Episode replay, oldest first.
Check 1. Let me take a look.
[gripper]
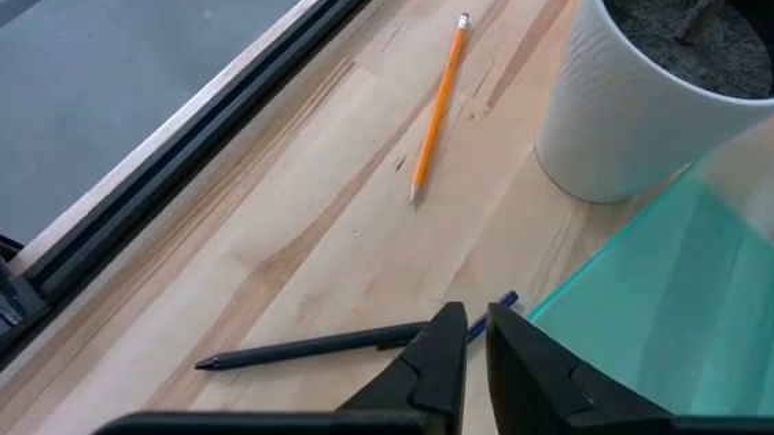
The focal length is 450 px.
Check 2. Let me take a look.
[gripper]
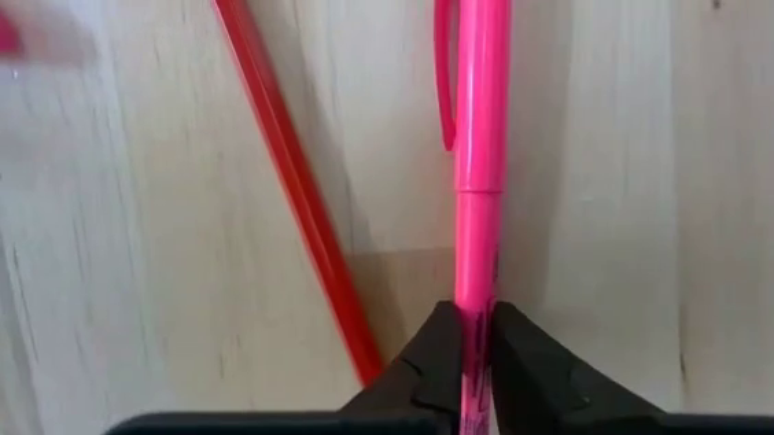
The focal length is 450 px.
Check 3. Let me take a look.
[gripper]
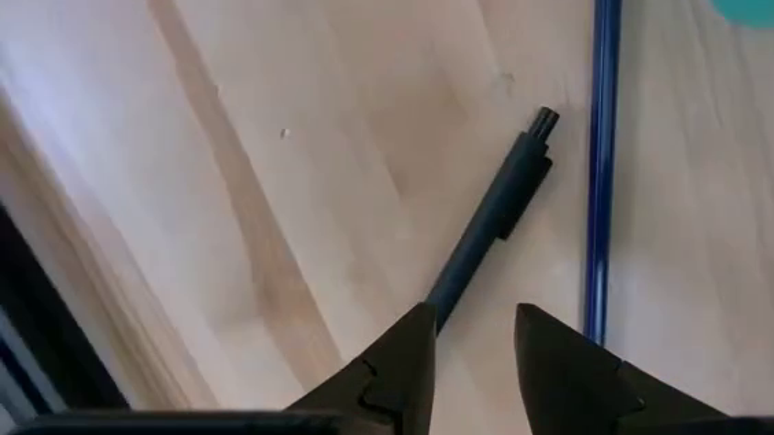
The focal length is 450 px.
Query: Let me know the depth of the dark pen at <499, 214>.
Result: Looks like 13.9 cm.
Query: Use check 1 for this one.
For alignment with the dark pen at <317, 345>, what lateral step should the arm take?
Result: 8.4 cm to the left, approximately.
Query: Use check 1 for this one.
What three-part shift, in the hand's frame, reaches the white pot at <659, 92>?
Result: You'd move 9.5 cm to the right, 5.3 cm up and 13.1 cm forward.
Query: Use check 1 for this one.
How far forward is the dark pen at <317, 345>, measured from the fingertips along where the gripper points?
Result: It's 13.0 cm.
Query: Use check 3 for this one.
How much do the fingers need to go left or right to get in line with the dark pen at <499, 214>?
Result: I'd say 0.7 cm to the right.
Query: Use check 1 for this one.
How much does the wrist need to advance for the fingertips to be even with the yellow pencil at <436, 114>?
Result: 25.2 cm or so.
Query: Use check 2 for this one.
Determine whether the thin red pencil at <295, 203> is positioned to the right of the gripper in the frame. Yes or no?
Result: No
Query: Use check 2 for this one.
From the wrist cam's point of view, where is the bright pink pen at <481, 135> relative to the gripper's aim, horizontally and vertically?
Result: Go 0.2 cm to the left and 4.6 cm up.
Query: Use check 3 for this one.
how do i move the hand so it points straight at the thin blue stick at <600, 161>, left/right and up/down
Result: Just 3.7 cm to the right and 3.4 cm up.
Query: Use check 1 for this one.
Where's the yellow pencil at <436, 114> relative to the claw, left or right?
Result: From what I can see, left.
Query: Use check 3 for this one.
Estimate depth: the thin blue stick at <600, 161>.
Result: Its depth is about 13.4 cm.
